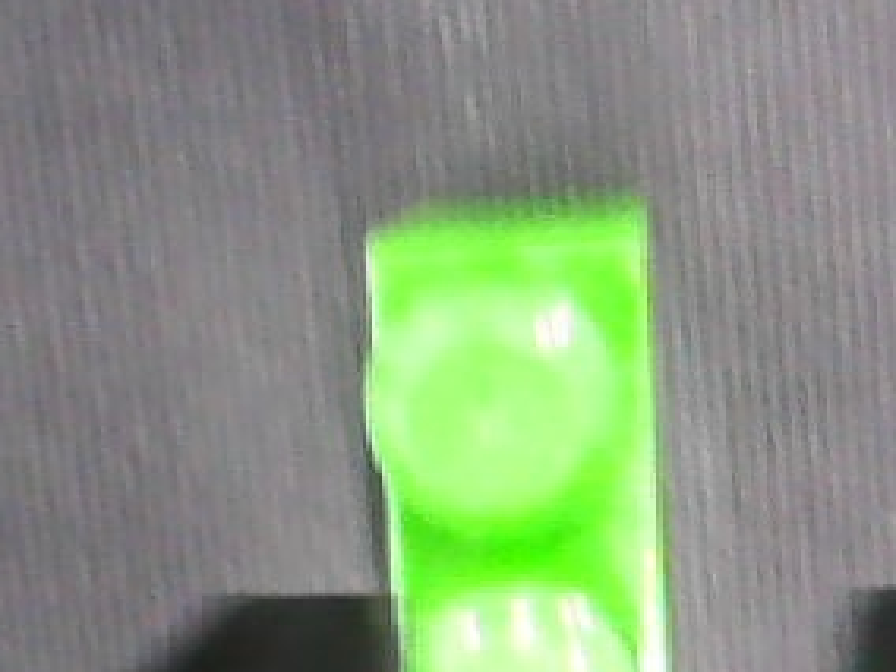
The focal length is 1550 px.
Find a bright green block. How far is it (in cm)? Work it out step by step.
Location: (509, 386)
Edges: (389, 530), (656, 516)
Size in pixels = sqrt((656 - 389)**2 + (530 - 516)**2) = 267 px
Real size ~ 3.0 cm
Distance from the camera = focal length * real size / size in pixels = 1550 * 3.0 / 267 = 17.4 cm
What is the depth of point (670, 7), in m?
0.201
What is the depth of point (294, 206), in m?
0.206
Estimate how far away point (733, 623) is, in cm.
21.2
